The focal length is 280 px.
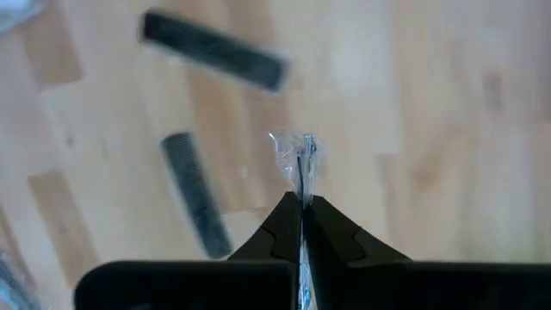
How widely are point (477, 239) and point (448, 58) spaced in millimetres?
171

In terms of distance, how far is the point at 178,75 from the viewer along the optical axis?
0.789 feet

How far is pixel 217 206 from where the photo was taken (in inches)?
10.44

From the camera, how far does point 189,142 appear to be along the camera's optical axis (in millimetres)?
253

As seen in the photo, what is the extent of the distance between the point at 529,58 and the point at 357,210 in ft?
0.62

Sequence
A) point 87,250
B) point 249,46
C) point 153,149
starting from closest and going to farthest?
point 249,46, point 153,149, point 87,250

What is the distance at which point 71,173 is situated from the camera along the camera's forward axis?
0.26m

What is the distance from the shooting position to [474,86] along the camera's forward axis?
0.23 m

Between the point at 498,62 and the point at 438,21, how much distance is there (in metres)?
0.06

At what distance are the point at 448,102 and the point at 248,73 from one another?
173 mm

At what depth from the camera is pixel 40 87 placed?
247 mm

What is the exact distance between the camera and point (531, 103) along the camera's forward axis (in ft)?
0.77

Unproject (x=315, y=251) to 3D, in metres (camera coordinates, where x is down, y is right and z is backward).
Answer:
(0.028, 0.012, -0.082)

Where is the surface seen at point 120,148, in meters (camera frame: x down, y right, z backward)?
(-0.007, -0.143, -0.256)

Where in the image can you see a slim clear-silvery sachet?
(297, 159)

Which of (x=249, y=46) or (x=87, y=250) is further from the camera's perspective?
(x=87, y=250)

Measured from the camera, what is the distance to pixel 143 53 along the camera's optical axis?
0.779ft

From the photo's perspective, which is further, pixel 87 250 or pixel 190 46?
pixel 87 250
